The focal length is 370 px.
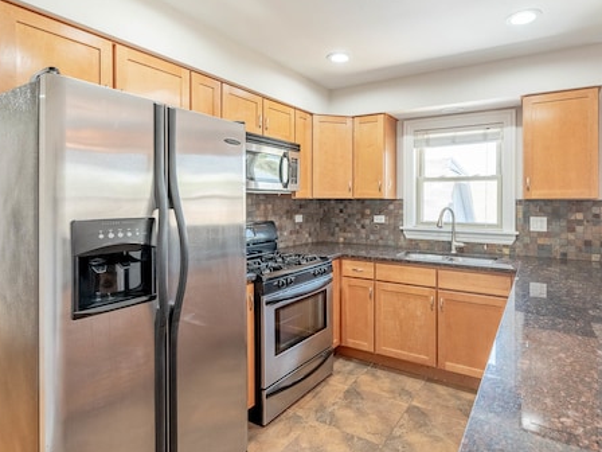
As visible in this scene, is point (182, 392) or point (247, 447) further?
point (247, 447)

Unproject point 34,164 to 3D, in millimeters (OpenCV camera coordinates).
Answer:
(-858, -200, 1336)

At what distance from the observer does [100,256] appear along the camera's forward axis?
1.42 metres

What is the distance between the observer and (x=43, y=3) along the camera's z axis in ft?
5.69

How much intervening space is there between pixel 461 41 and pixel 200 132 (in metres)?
1.89

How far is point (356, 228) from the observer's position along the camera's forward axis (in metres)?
3.78

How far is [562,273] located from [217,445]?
2.18 metres

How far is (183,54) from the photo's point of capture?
2.30m

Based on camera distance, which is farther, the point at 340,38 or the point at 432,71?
the point at 432,71

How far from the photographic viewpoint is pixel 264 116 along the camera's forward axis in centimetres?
290

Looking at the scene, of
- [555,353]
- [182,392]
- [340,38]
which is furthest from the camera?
[340,38]

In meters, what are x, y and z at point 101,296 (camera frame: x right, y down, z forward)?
(-0.70, 0.25, 1.43)

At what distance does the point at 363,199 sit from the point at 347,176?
40 centimetres

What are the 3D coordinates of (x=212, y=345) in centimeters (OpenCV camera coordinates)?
(-40, 55, 181)

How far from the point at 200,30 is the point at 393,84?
1647 millimetres

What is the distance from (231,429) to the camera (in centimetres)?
191

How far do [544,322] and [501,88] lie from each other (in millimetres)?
2091

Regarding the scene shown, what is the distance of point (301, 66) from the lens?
10.1 ft

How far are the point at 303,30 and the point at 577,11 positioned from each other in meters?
1.63

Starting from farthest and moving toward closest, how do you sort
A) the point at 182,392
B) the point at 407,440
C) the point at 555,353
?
the point at 407,440 → the point at 182,392 → the point at 555,353

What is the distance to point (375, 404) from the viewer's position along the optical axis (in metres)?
2.49

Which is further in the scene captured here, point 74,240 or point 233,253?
point 233,253

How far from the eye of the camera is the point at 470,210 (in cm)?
319
